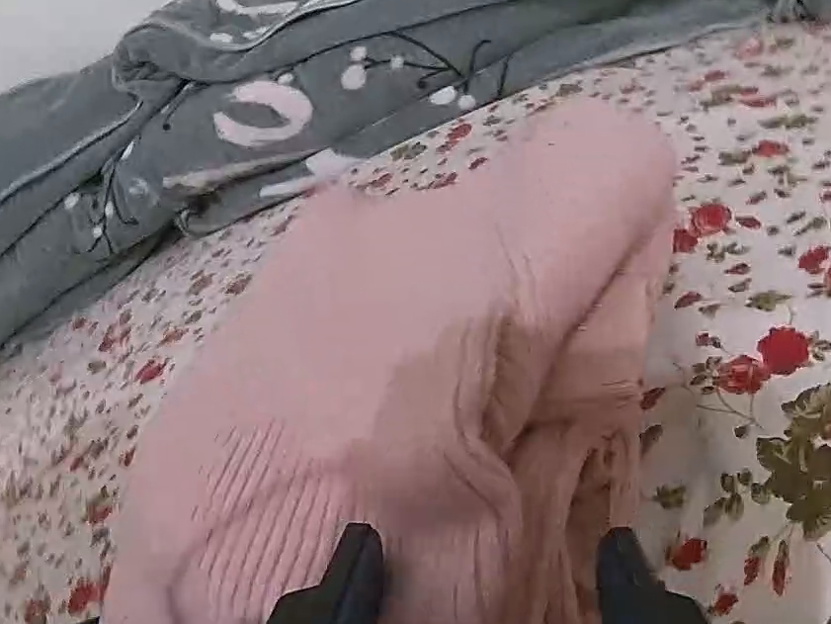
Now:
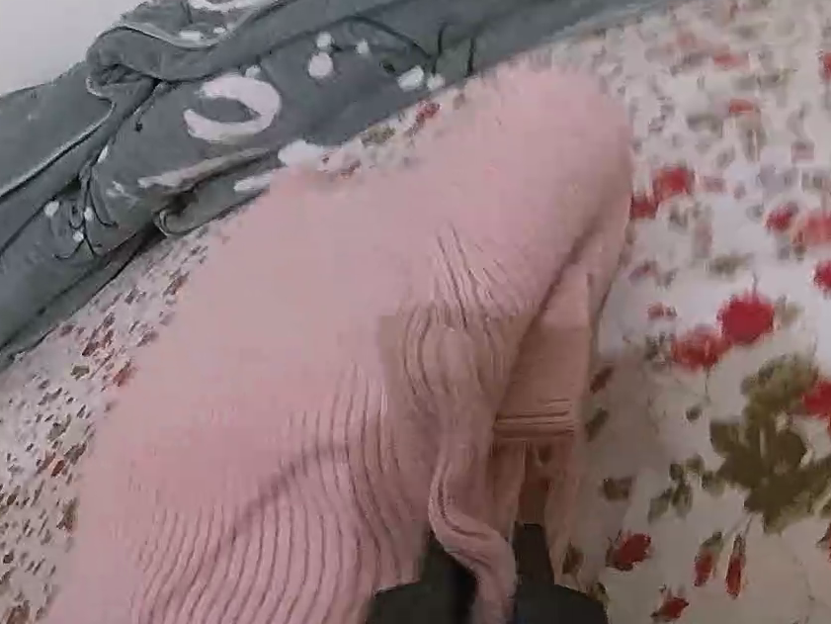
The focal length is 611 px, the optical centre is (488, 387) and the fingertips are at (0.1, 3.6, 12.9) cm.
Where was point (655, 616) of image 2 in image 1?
[711, 610]
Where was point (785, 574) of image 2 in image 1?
[822, 574]
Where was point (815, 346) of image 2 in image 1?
out of view
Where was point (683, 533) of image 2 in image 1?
[735, 537]
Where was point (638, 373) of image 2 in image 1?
[688, 394]
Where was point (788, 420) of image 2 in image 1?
[823, 442]
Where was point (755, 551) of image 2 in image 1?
[796, 554]
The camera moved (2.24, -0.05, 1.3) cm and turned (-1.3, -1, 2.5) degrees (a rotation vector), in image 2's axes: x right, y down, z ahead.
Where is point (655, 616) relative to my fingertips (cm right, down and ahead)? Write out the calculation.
Same point in image 1: (711, 610)
Lens distortion: too large to triangulate
Depth by eye: about 12.2 cm
Right of the camera: about 3.6 cm
Down from the camera: about 4.9 cm
Offset = (right, down, depth) - fingertips = (3.6, 4.9, 12.2) - (0.1, 3.6, 12.9) = (3.5, 1.3, -0.7) cm
Would closing now pinch that exact spot? maybe
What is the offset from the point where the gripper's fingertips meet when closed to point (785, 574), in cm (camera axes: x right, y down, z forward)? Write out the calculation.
Same point in image 1: (822, 574)
Lens distortion: too large to triangulate
Depth by eye: about 11.3 cm
Right of the camera: about 6.2 cm
Down from the camera: about 3.9 cm
Offset = (right, down, depth) - fingertips = (6.2, 3.9, 11.3) - (0.1, 3.6, 12.9) = (6.1, 0.3, -1.6) cm
Would closing now pinch that exact spot? no
